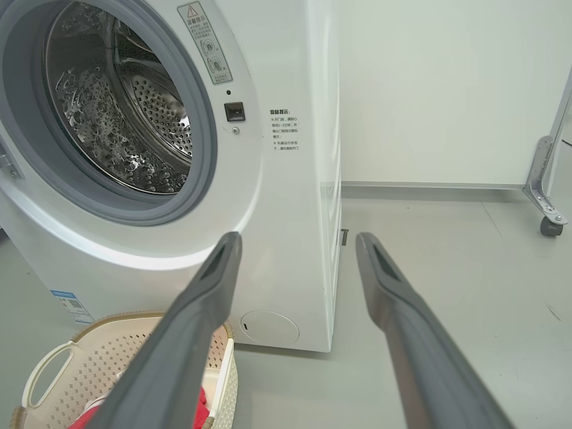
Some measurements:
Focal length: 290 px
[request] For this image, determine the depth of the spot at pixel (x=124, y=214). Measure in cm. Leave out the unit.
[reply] 45.1
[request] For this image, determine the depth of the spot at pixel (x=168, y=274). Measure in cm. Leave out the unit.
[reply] 48.0
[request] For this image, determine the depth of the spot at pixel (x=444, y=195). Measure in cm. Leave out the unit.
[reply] 100.2
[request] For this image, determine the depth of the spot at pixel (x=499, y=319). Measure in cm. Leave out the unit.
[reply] 58.5
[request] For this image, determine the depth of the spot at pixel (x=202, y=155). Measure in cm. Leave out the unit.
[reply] 36.1
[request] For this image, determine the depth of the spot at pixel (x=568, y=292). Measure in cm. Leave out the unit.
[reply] 61.8
